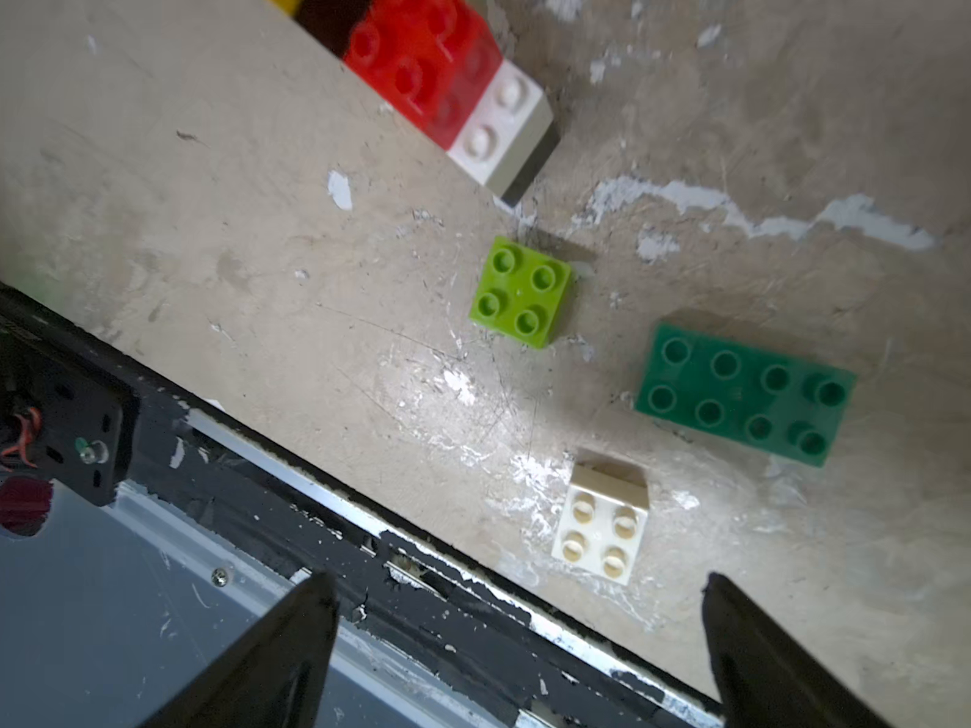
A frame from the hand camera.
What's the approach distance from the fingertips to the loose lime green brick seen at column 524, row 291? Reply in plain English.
To be level with the loose lime green brick seen at column 524, row 291, the gripper must still advance 8.7 cm.
